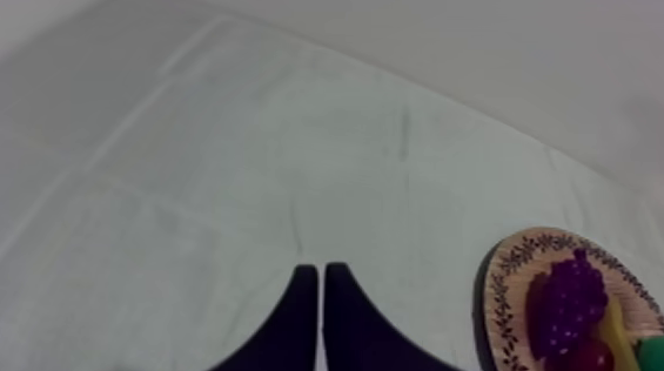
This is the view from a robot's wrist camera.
Let me know the depth of the point at (233, 335). Report lengths in mm. Number only.
300

Is the point at (542, 184) in front of the point at (463, 235), as seen from the camera? (yes/no)
No.

Depth reading at the point at (450, 153)? Report lengths in mm. Number only.
557

Compare the point at (86, 9) with the point at (7, 117): which one is closer to the camera?
point at (7, 117)

